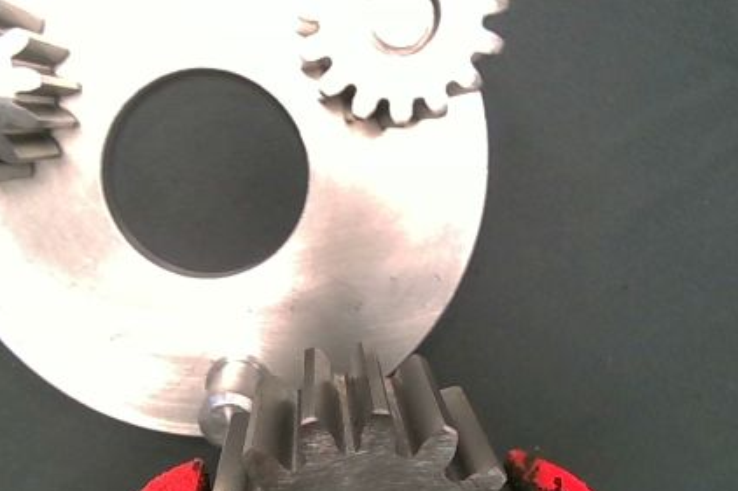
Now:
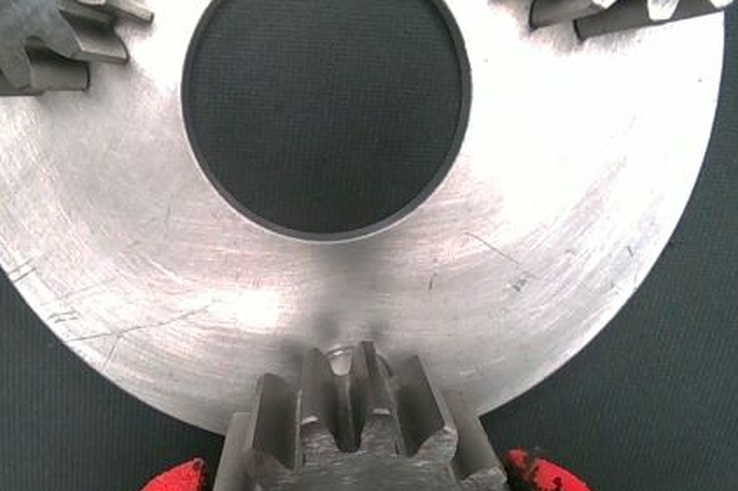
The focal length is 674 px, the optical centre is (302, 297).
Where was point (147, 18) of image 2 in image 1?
[72, 125]
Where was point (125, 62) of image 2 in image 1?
[58, 156]
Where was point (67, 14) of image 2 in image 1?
[9, 135]
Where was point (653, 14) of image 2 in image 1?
[396, 120]
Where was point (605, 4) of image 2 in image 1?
[364, 116]
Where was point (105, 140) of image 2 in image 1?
[48, 211]
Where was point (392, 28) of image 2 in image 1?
[253, 123]
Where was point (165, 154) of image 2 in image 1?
[91, 219]
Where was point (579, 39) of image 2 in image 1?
[381, 127]
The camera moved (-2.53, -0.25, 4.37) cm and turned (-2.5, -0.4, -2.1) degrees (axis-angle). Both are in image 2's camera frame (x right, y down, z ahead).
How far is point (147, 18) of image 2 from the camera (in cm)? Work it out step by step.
Match in image 1: (72, 125)
Lens distortion: small
Without the rotation = (72, 125) rotated by (2.5, 0.4, 2.1) degrees = (81, 85)
Shift in y = 85 - 18 = 67 px
Pixels from centre = 85 - 297 = -212 px
Depth = (focal length * move down - pixels from centre * move ahead) / shift = (674 * (-0.25) - (-212) * 4.37) / 67 = (-168.5 - (-926.44)) / 67 = 757.94 / 67 = 11.3 cm
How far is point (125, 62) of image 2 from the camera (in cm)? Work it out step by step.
Match in image 1: (58, 156)
Lens distortion: small
Without the rotation = (58, 156) rotated by (2.5, 0.4, 2.1) degrees = (67, 117)
Shift in x = 67 - 125 = -58 px
Pixels from centre = 67 - 302 = -235 px
Depth = (focal length * move right - pixels from centre * move ahead) / shift = (674 * (-2.53) - (-235) * 4.37) / (-58) = (-1705.22 - (-1026.95)) / (-58) = -678.27 / (-58) = 11.7 cm
